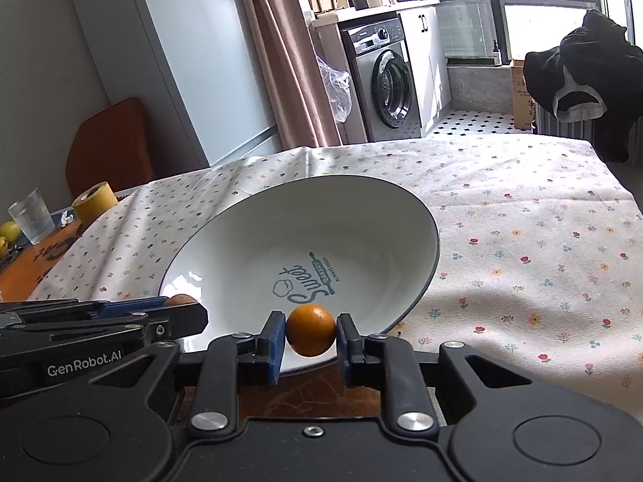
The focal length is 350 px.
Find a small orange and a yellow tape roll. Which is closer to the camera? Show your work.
Small orange: pixel (309, 328), depth ≈ 13.2 cm
Yellow tape roll: pixel (98, 199), depth ≈ 50.9 cm
Depths: 13.2 < 50.9
Answer: small orange
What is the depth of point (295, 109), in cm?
120.0
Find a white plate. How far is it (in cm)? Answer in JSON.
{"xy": [343, 243], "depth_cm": 28.5}
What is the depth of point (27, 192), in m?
0.988
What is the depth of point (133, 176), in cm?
102.4
